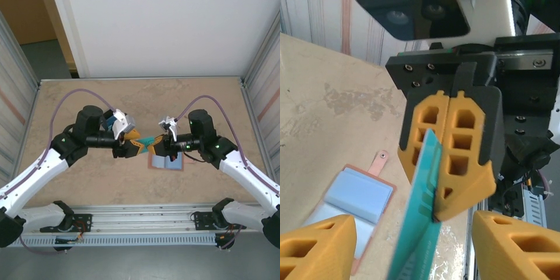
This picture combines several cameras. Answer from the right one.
> In the eye-in-hand camera, how far vertically is the teal credit card seen at (421,233) from the gripper's approach line? In mm, please. Format: JSON Count down as positive.
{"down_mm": 13}
> Quick check: fingertips to the card holder seen at (356,198), along the approach axis, how far? In mm, please. Format: JSON
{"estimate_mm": 228}
> Which way should I jog the tool to line it up with the card holder seen at (356,198), left or right? Format: JSON
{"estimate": "left"}
> What forward distance along the gripper's axis separates the fingertips from the teal credit card seen at (421,233)? In mm, please. Format: JSON
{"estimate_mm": 6}
> How far do I shift left or right to line up with the teal credit card seen at (421,233)? In mm, please. Format: JSON Count right as positive.
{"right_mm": 5}
